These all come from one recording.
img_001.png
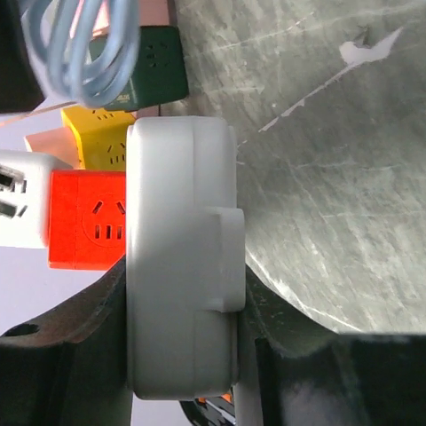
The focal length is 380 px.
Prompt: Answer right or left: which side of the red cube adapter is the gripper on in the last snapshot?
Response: right

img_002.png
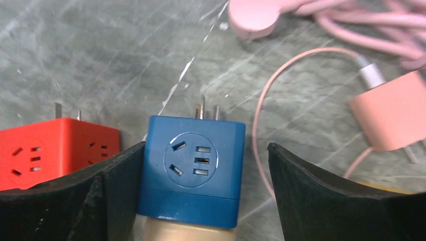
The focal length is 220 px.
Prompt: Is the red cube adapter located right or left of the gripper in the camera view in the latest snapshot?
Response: right

